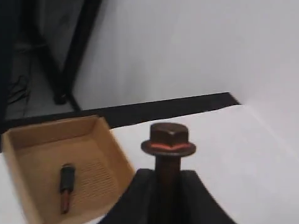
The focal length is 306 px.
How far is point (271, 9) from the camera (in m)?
0.777
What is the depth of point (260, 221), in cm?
55.4
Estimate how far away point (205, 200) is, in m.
0.091
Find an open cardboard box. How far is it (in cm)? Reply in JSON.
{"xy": [50, 131], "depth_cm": 48.4}
